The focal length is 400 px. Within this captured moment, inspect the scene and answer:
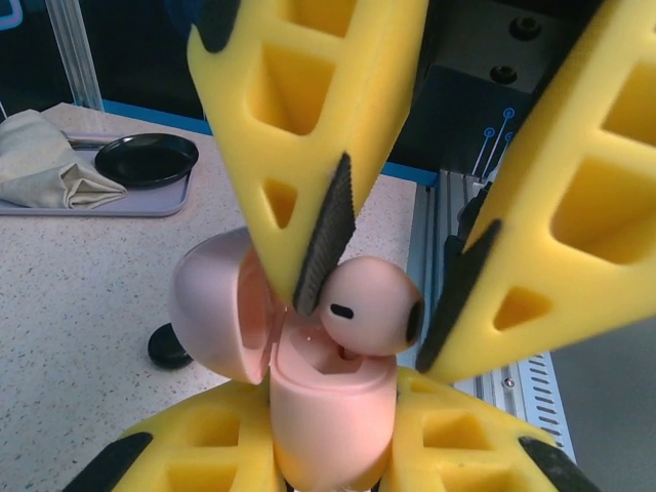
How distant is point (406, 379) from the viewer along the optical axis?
77mm

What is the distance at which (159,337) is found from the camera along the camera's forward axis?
0.38 meters

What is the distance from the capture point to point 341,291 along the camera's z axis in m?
0.06

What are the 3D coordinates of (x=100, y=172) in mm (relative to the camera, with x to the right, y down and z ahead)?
(-327, -105, 571)

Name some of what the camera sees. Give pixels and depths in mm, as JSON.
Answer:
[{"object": "pinkish-beige charging case", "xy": [328, 401], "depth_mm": 53}, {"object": "pinkish-beige earbud", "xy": [369, 305], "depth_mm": 59}]

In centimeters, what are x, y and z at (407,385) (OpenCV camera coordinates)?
(1.5, 2.6, 7.5)

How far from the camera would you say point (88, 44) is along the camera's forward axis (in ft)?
2.48

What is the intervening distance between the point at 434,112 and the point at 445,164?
0.333 ft

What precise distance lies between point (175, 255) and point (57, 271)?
12.8cm

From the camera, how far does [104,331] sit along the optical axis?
397 millimetres

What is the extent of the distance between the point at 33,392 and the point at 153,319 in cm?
11.5

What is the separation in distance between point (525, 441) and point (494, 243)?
3.5cm

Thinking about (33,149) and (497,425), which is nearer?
(497,425)

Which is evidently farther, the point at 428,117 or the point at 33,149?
the point at 428,117

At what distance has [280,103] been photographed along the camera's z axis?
6.0 centimetres

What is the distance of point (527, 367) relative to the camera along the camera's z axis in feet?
1.39

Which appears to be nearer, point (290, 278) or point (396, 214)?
point (290, 278)

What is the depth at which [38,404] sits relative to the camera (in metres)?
0.34
